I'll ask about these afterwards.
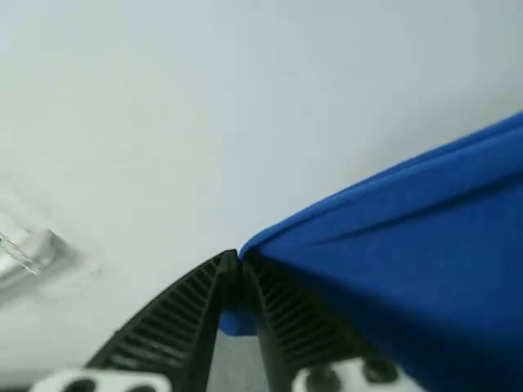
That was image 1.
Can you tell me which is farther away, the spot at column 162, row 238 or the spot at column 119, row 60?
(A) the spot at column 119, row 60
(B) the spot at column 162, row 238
(B) the spot at column 162, row 238
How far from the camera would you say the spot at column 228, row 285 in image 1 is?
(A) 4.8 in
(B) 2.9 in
(A) 4.8 in
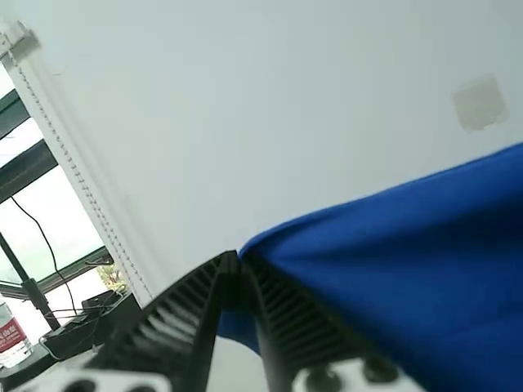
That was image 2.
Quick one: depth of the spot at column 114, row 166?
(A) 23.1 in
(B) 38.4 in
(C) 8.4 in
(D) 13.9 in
(A) 23.1 in
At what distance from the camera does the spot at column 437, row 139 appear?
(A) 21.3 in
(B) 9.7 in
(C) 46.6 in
(A) 21.3 in
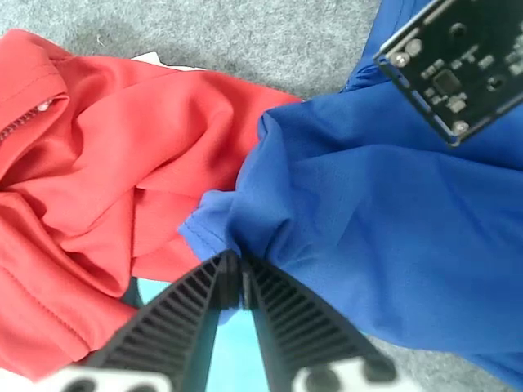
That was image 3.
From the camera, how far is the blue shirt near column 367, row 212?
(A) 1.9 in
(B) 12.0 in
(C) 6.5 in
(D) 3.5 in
(C) 6.5 in
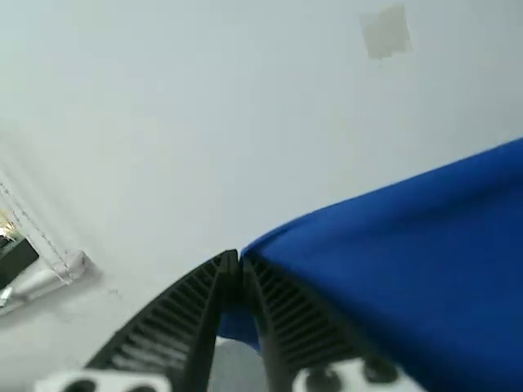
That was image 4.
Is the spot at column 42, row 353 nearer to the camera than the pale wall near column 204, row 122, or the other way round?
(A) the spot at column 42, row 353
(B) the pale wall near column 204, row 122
(B) the pale wall near column 204, row 122
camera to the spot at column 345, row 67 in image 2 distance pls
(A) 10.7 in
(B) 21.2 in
(B) 21.2 in
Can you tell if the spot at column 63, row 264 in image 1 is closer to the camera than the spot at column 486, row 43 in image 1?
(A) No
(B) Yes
(A) No
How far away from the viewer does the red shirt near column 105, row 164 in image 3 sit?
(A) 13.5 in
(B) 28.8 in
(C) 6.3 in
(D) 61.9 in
(C) 6.3 in
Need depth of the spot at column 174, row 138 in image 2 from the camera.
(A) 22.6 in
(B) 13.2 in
(A) 22.6 in
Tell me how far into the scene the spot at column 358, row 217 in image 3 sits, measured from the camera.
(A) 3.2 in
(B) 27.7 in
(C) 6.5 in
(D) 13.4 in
(C) 6.5 in
